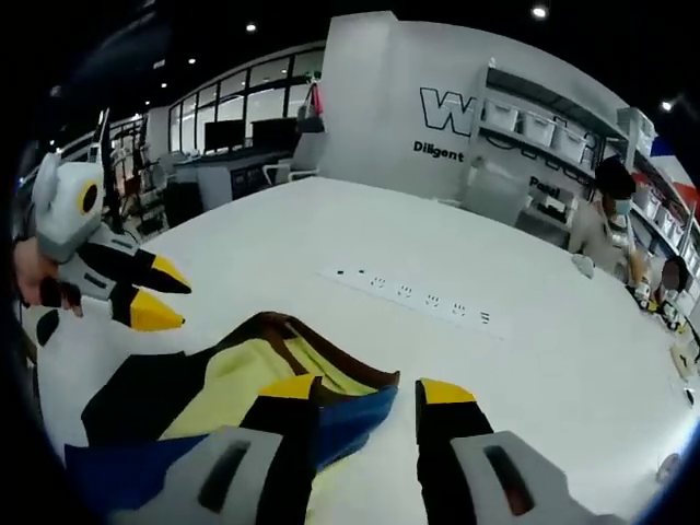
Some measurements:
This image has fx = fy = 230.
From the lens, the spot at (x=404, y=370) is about 8.7in away.
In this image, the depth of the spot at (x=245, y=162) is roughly 67.9in.
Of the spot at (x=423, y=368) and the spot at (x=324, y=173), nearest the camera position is the spot at (x=423, y=368).
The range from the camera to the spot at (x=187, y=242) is 15.3in.
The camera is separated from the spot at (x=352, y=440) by 5.6in.
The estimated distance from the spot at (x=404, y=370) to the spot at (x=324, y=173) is 107.5in.
